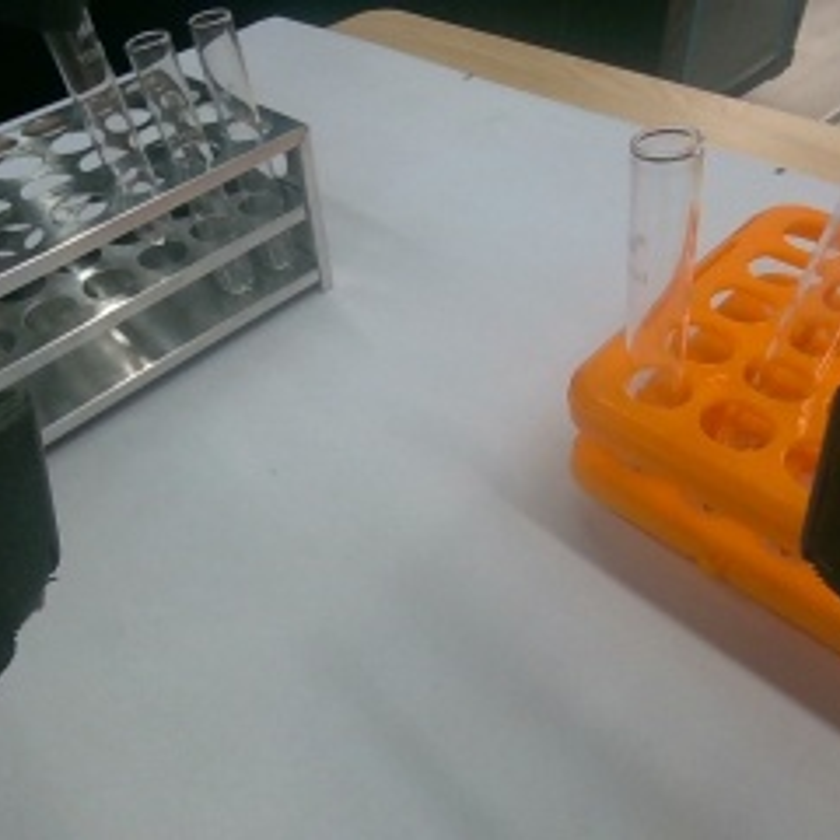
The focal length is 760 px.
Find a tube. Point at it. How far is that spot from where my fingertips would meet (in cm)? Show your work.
Where the fingertips would meet: pixel (434, 464), depth ~ 11.2 cm
Tube: pixel (666, 148), depth ~ 16.2 cm
Ahead = object depth - fingertip depth = 16.2 - 11.2 = 5.0 cm
Right of the fingertips ~ 5.4 cm
Down from the fingertips ~ -6.4 cm
Distance = sqrt(ahead**2 + right**2 + down**2) = sqrt(5.0**2 + 5.4**2 + (-6.4)**2) = 9.8 cm
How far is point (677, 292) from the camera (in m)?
0.182
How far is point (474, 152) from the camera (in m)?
0.404
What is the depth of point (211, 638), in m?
0.218
